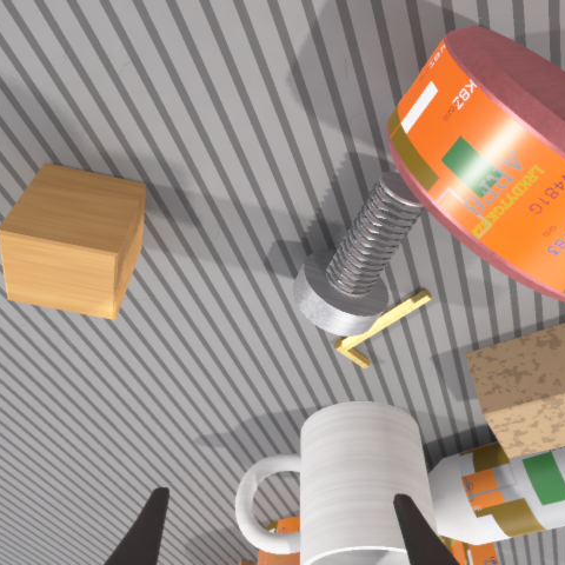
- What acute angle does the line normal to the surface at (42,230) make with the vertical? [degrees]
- 90°
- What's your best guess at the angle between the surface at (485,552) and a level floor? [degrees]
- 90°
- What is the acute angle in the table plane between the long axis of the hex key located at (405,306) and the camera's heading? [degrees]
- 41°
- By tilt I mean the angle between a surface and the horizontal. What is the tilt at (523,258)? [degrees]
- 18°
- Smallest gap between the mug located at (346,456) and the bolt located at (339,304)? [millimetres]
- 90 millimetres
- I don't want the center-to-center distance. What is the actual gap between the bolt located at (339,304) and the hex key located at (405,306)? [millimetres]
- 21 millimetres
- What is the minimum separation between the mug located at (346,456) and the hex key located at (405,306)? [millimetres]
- 35 millimetres
